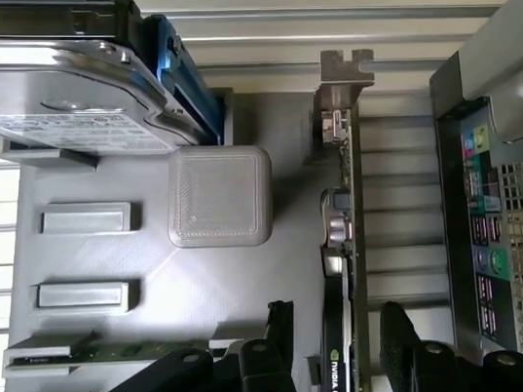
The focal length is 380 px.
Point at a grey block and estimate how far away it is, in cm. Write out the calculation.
Pixel: (219, 196)
Edge pixels: (168, 197), (272, 197)
Span in pixels = 272 − 168 = 104 px
Physical span ≈ 2.9 cm
Depth = focal length × physical span / span in pixels = 380 × 2.9 / 104 = 10.6 cm
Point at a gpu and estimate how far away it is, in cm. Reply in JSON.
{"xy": [342, 253], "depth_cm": 17.4}
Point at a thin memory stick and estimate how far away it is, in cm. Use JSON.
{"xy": [93, 353], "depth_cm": 21.5}
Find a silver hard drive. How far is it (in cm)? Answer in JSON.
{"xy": [73, 101], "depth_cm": 13.6}
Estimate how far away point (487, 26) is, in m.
0.18
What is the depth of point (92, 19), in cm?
10.2
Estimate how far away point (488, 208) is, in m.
0.22
